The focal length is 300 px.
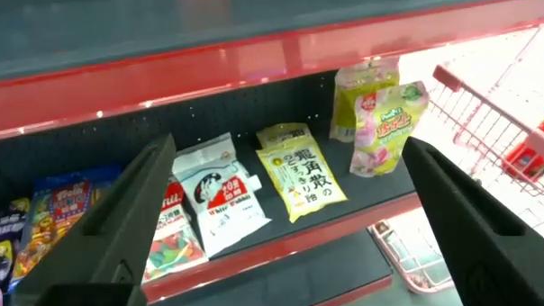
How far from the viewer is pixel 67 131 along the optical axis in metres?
0.56

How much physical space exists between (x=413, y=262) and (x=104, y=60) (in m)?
1.08

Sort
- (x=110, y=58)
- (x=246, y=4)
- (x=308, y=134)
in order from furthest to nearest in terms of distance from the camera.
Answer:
(x=308, y=134), (x=246, y=4), (x=110, y=58)

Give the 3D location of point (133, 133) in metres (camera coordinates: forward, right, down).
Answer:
(0.620, -0.293, -0.040)

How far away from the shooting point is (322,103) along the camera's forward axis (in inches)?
30.02

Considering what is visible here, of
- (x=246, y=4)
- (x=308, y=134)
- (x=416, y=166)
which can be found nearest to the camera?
(x=416, y=166)

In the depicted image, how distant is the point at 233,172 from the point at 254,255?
16.8cm

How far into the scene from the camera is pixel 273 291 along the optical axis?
2.805 feet

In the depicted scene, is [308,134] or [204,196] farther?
[308,134]

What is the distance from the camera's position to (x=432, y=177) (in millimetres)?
109

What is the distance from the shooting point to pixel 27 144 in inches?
21.84

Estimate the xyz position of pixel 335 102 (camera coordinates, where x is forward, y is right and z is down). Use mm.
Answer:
(654, 137, -110)

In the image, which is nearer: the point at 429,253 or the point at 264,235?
the point at 264,235

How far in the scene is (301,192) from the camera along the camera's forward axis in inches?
23.88

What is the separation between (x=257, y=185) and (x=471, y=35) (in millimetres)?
433

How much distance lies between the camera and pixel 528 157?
0.54 meters

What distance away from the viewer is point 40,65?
8.71 inches

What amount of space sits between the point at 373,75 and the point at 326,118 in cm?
17.9

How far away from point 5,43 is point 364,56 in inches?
12.48

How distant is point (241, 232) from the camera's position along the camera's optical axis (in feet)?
1.83

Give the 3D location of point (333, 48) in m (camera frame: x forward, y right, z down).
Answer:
(0.276, 0.056, -0.096)

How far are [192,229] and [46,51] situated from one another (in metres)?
0.38

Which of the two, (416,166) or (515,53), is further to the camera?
(515,53)
